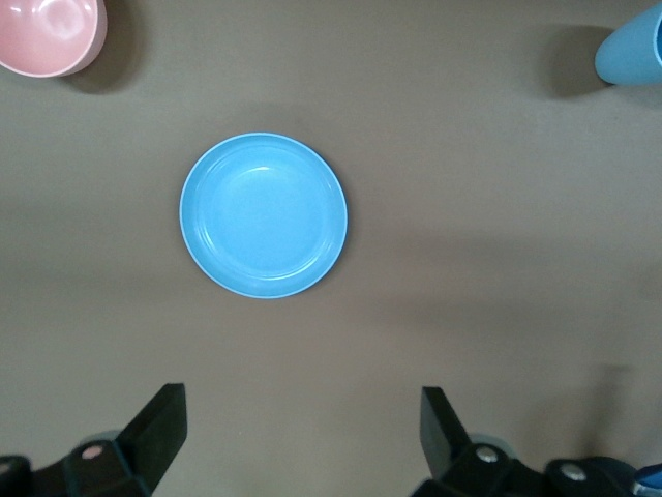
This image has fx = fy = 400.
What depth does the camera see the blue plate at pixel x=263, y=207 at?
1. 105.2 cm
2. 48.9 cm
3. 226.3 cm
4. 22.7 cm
2
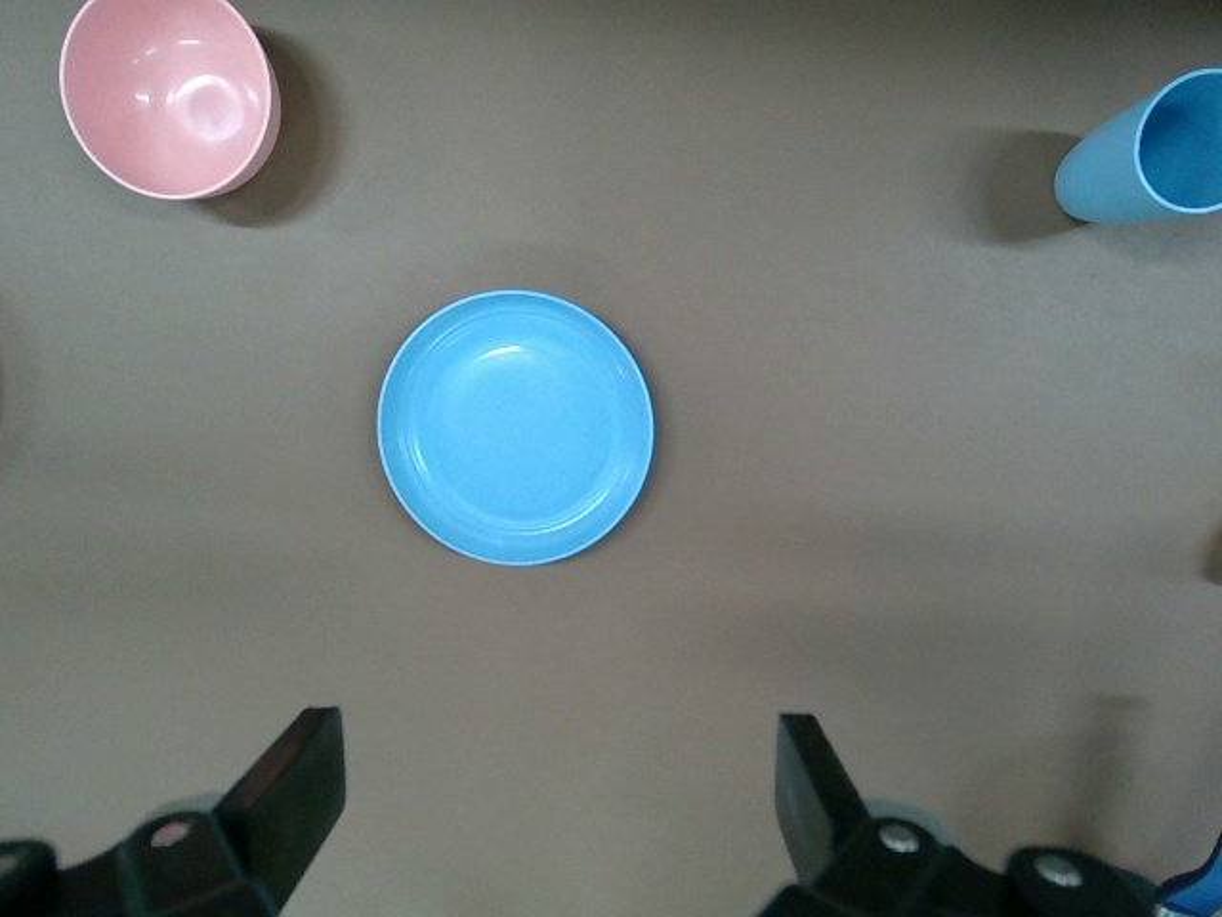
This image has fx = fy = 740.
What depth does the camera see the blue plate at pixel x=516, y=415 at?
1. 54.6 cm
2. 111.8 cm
1
